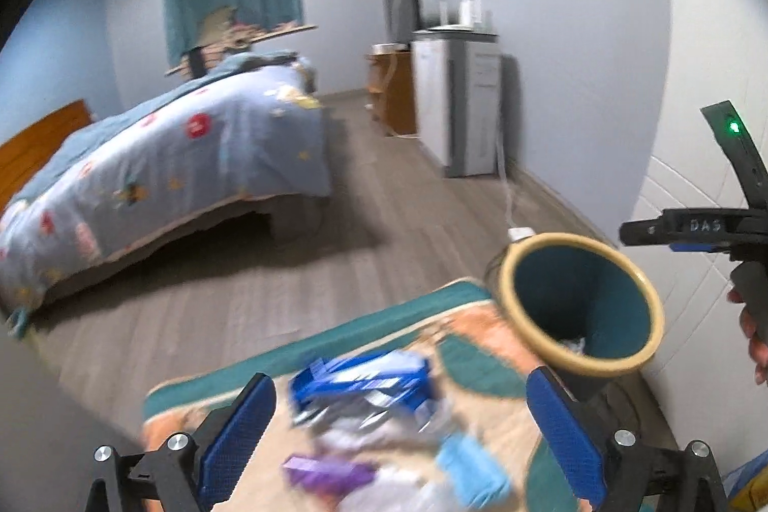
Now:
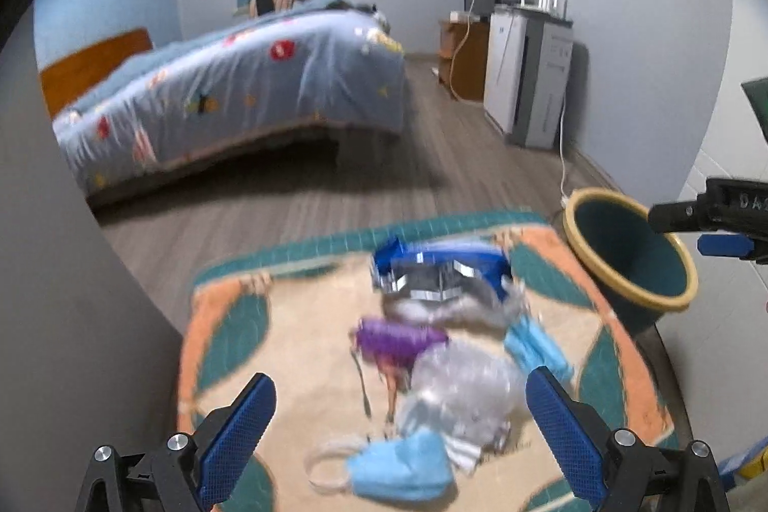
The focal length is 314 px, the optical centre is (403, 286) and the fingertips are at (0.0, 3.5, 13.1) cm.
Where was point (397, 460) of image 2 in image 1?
out of view
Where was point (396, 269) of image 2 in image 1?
[316, 401]
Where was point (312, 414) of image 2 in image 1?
out of view
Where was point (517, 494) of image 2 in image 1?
out of view
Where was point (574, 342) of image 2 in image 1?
[516, 443]
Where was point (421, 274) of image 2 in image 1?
[343, 402]
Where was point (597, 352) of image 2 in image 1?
[544, 448]
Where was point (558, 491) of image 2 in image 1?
out of view
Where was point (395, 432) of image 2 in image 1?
out of view
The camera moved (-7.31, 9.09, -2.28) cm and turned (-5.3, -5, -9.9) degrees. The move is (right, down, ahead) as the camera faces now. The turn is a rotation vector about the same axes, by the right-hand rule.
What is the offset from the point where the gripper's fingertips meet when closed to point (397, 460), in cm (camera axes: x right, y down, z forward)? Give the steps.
Match in image 1: out of view, so can't triangulate
Depth by eye ~ 21.7 cm
Right of the camera ~ -0.4 cm
Down from the camera ~ 13.5 cm
Offset = (right, down, depth) - fingertips = (-0.4, 13.5, 21.7) - (0.0, 3.5, 13.1) = (-0.4, 10.0, 8.6) cm
Is that point where the fingertips would close? no
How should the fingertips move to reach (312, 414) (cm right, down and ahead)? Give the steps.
Match in image 1: out of view, so can't triangulate
Depth by eye ~ 26.6 cm
Right of the camera ~ -8.4 cm
Down from the camera ~ 11.9 cm
Offset = (right, down, depth) - fingertips = (-8.4, 11.9, 26.6) - (0.0, 3.5, 13.1) = (-8.4, 8.4, 13.5) cm
Is that point where the fingertips would close? no
